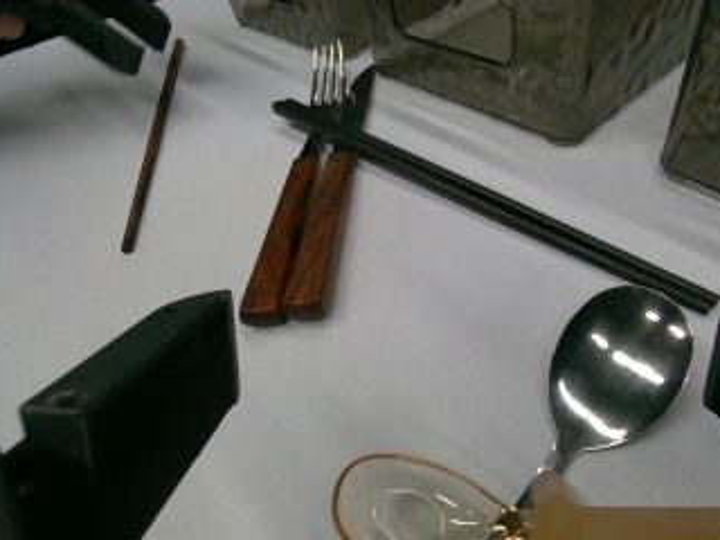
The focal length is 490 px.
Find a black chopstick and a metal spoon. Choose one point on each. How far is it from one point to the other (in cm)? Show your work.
Black chopstick: at (412, 167), depth ≈ 22.6 cm
Metal spoon: at (624, 347), depth ≈ 14.2 cm
Offset across the image ≈ 9.4 cm
Depth offset = 22.6 - 14.2 = 8.4 cm
Straight-line distance = sqrt(offset across the image^2 + depth offset^2) = sqrt(9.4^2 + 8.4^2) = 12.6 cm
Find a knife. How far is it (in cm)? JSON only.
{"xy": [307, 304], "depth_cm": 17.4}
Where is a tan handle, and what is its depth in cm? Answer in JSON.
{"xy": [259, 309], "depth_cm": 17.6}
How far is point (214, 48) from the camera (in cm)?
38.4
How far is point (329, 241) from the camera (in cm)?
19.5
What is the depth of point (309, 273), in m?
0.182
